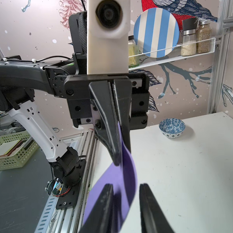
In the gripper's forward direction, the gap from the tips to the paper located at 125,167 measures 6 mm.
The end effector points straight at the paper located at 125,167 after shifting 0 mm left and 15 mm up.
